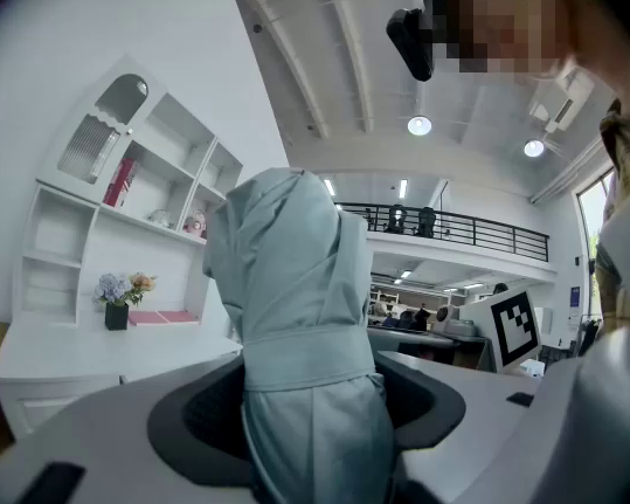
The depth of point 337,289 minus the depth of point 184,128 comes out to -68 cm.
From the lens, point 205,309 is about 95 cm away.
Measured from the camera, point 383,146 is 469 cm away.
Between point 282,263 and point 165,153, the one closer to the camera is point 282,263.
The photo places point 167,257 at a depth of 90 cm.
